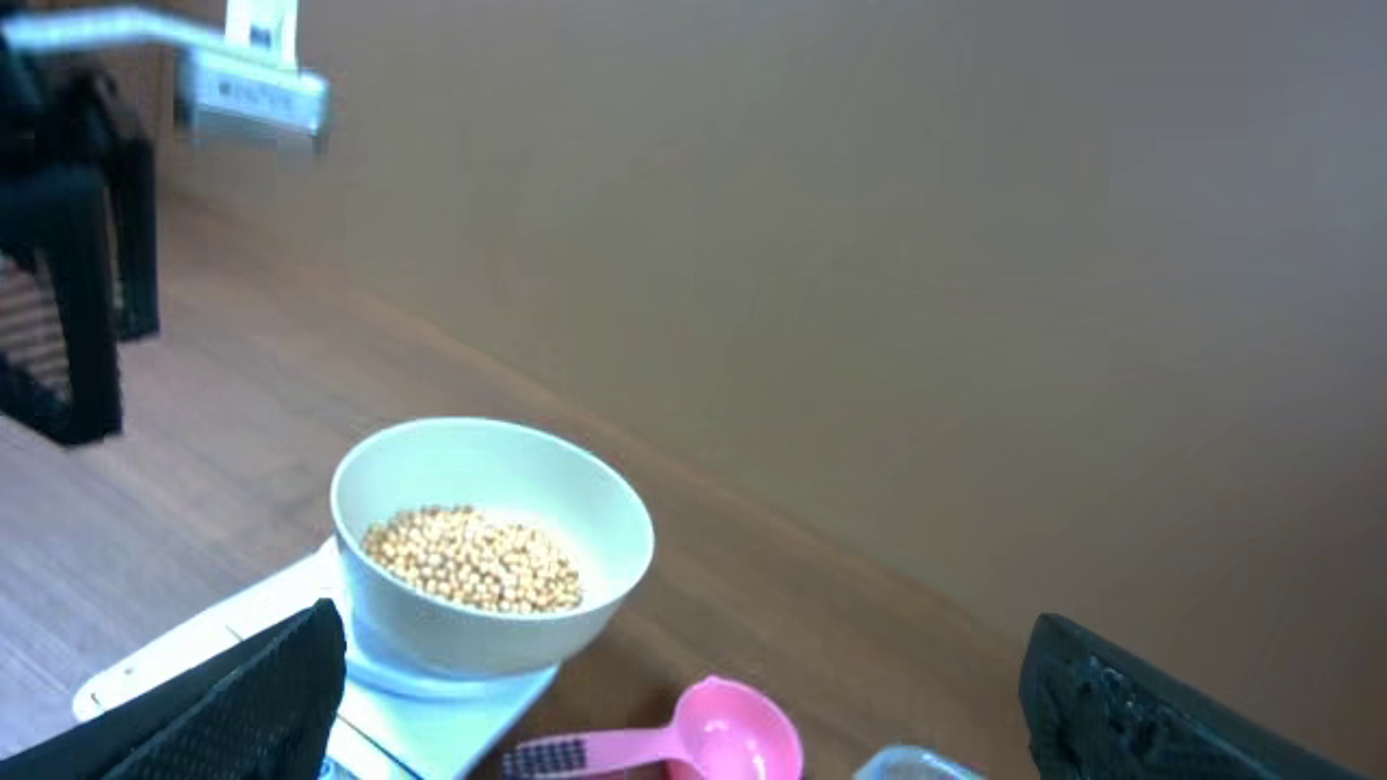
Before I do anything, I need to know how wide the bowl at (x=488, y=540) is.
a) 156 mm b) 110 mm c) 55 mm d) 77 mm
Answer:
a) 156 mm
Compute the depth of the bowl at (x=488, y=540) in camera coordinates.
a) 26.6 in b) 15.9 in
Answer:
b) 15.9 in
